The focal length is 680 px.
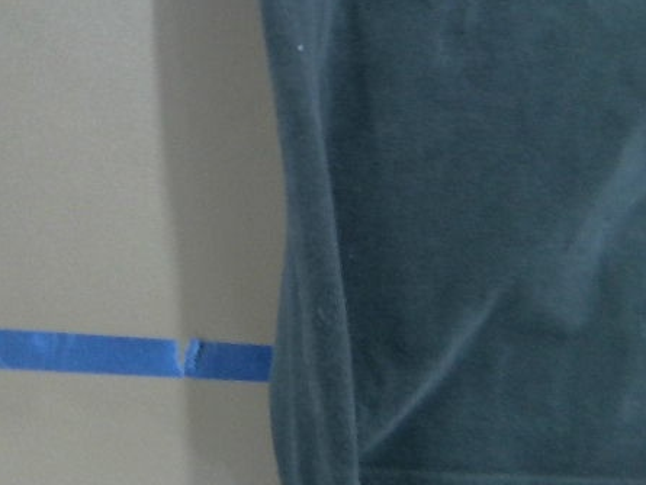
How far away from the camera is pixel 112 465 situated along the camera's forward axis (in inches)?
6.94

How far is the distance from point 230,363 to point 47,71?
0.091 metres

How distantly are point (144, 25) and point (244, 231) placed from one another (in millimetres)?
62

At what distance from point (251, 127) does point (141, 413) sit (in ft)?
0.271

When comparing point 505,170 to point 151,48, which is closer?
point 151,48

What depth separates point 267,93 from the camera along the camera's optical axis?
0.617 feet

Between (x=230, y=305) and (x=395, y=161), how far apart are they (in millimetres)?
64

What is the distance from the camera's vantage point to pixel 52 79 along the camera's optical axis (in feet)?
0.566

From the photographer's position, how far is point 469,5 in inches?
8.15

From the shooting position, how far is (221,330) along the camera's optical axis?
7.26 inches

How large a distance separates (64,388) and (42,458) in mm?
18

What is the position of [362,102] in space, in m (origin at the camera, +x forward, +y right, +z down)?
(0.198, 0.011, -0.041)

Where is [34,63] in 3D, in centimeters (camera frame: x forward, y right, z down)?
(17.1, -7.5, -4.6)

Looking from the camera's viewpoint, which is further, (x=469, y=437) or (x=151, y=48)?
(x=469, y=437)

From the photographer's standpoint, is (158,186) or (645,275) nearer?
(158,186)

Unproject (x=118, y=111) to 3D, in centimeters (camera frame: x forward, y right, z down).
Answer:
(17.7, -5.4, -3.5)

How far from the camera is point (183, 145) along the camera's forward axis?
0.597 feet

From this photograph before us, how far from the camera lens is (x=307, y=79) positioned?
6.93 inches

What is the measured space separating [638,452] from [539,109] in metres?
0.114

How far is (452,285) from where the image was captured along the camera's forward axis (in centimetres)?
20.3

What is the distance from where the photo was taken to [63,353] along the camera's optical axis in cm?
17.3
